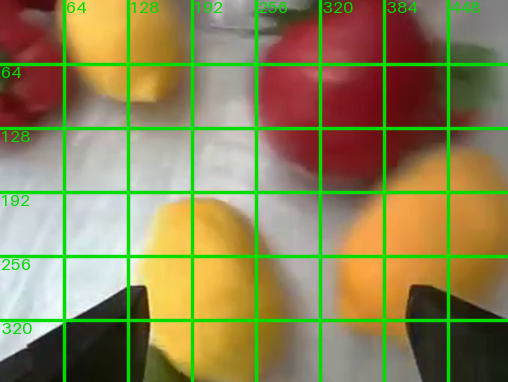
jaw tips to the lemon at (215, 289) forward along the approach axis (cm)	4
